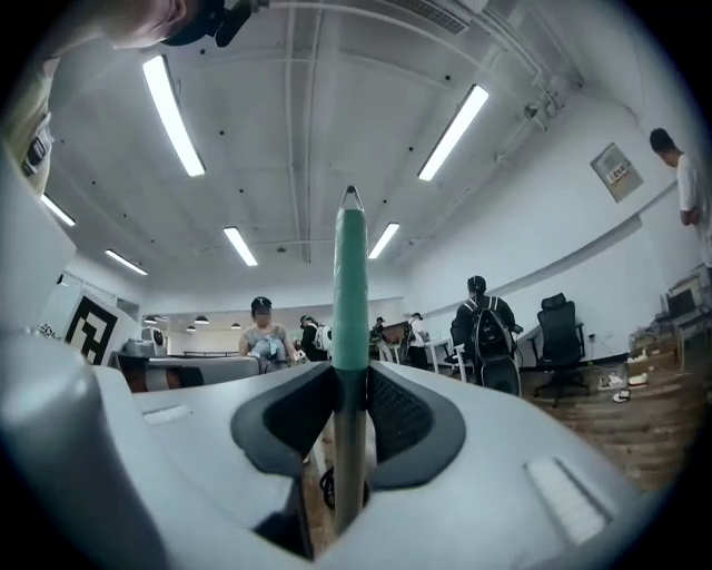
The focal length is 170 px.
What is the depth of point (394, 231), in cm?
292.8
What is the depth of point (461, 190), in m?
2.611
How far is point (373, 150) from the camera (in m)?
2.048
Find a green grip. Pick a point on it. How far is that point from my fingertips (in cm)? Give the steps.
Where the fingertips would meet: at (342, 359), depth ≈ 10.7 cm
Green grip: at (349, 330), depth ≈ 9.4 cm
Forward = object depth − fingertip depth = 9.4 − 10.7 = -1.3 cm
Right of the fingertips ≈ 0.5 cm
Down from the fingertips ≈ -2.5 cm
Distance = √(forward² + right² + down²) = √((-1.3)² + 0.5² + (-2.5)²) = 2.9 cm
